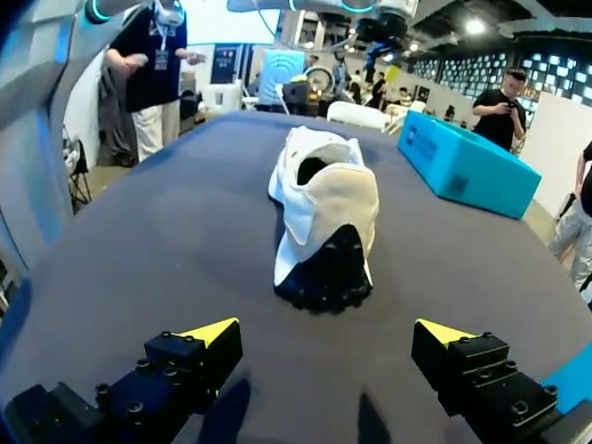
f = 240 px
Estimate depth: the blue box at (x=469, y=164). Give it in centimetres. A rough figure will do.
39cm.

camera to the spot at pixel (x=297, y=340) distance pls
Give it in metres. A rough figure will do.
0.18m.

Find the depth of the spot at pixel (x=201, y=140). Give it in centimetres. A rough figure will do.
56cm.

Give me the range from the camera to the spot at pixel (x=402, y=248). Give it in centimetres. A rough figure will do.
29cm.

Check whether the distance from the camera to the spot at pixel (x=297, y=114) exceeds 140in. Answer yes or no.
No.

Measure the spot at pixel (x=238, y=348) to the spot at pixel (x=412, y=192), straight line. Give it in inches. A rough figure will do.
17in.

